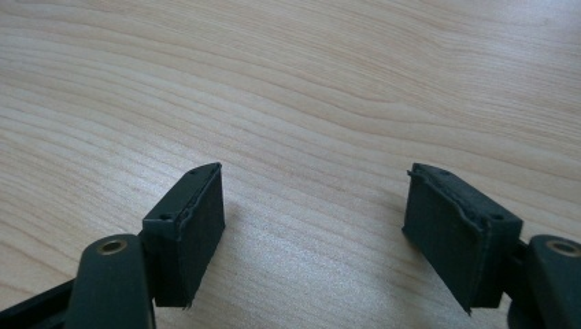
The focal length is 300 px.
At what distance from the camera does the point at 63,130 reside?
0.124 meters

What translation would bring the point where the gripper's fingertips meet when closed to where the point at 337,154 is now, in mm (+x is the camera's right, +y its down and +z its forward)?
(10, -11, 7)

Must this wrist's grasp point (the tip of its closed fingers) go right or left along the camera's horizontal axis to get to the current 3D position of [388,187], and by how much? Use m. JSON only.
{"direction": "right", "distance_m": 0.028}

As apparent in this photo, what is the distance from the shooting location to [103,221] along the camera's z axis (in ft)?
0.344

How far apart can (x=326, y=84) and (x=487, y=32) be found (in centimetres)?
9.6

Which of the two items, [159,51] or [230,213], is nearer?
[230,213]

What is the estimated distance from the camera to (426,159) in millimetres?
119

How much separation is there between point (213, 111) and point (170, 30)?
63mm

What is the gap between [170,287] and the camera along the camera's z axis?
64mm

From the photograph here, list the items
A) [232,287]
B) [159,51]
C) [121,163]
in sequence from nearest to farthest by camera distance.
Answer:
[232,287]
[121,163]
[159,51]

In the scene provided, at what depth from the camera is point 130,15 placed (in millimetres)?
164

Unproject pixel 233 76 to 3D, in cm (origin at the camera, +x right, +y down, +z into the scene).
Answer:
(-2.7, -4.2, 14.1)

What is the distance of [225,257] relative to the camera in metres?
0.100

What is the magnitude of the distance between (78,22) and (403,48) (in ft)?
0.572

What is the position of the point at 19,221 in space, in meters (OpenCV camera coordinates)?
(-0.096, 0.020, 0.105)

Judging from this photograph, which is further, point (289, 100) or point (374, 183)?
point (289, 100)

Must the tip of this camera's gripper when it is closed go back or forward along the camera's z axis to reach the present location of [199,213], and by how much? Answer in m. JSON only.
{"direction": "back", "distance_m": 0.041}

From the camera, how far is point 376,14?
0.166 meters

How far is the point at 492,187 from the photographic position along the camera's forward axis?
113 mm

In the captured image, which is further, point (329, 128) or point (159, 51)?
point (159, 51)

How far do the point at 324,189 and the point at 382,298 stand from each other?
41 mm

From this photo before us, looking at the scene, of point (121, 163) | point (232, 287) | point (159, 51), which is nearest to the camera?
point (232, 287)

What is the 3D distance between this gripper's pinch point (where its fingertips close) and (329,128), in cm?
2.7

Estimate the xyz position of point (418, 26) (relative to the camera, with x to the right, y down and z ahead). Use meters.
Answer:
(0.070, -0.074, 0.160)

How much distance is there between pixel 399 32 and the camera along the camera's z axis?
0.158 meters

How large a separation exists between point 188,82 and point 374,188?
9.6cm

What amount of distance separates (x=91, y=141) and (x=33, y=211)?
3.2 cm
